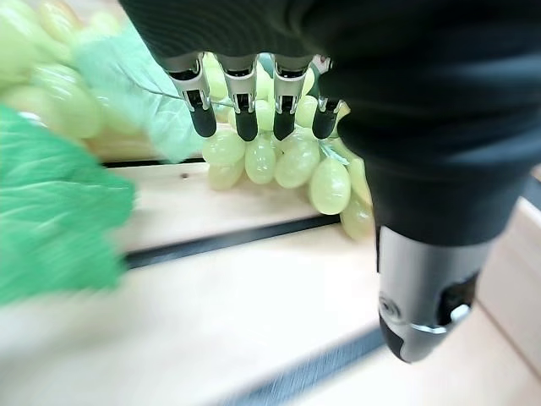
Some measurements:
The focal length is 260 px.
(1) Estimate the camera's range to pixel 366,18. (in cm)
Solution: about 4.4 cm
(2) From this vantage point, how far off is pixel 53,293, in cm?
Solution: about 12.6 cm
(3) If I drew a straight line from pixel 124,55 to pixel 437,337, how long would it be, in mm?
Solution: about 191 mm
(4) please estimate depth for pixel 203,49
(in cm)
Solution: about 7.7 cm
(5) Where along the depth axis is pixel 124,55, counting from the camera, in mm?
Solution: about 145 mm
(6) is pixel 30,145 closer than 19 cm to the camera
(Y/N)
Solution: Y
